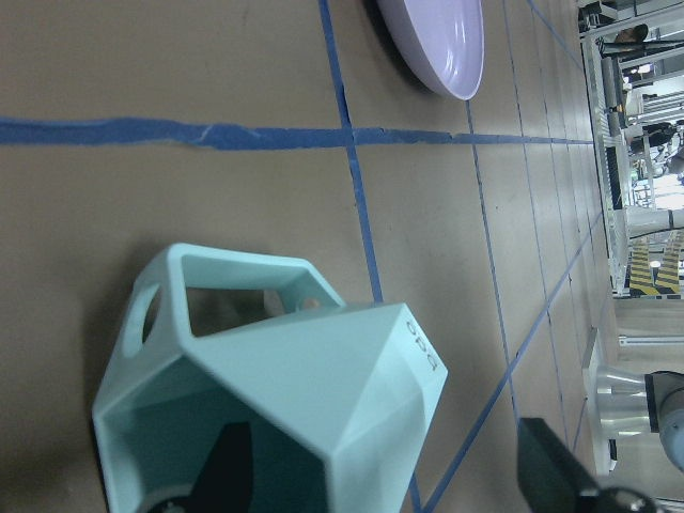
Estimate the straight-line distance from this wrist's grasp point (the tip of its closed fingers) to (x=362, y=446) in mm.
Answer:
45

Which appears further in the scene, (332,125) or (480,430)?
(480,430)

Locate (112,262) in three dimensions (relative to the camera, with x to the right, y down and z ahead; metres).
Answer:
(-0.070, 0.001, 0.149)

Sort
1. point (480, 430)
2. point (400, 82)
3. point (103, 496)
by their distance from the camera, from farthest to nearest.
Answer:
point (480, 430) → point (400, 82) → point (103, 496)

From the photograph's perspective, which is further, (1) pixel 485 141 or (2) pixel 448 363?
(1) pixel 485 141

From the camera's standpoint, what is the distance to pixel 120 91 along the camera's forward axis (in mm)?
158

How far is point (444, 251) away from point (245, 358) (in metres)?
0.29

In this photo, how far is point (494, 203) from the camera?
1.735 ft

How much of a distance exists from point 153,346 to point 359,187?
0.18 m

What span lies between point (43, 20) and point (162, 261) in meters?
0.07

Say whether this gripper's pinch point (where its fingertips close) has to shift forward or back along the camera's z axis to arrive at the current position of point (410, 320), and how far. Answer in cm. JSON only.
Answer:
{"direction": "forward", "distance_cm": 3.7}

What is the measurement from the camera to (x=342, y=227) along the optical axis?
10.39 inches

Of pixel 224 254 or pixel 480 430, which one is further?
pixel 480 430

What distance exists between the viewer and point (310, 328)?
14.9cm

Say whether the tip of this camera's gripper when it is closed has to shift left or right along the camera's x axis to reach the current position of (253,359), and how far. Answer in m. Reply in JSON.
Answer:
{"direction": "left", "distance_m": 0.035}

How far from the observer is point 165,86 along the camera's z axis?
0.17 metres

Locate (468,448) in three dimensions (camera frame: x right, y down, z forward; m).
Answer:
(0.097, 0.149, 0.390)

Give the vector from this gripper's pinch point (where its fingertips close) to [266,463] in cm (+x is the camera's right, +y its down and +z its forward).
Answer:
(-3.9, 1.3, 1.0)

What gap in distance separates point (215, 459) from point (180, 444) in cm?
3.8

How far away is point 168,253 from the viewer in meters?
0.15

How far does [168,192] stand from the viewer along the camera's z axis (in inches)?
6.67

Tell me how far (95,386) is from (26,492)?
0.097 feet

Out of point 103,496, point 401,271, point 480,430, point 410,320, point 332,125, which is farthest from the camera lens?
point 480,430

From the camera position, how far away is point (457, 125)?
0.45 metres

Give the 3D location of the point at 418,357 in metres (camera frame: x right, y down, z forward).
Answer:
(0.027, 0.036, 0.179)

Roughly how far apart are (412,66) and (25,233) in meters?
0.27

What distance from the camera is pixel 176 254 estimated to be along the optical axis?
0.482ft
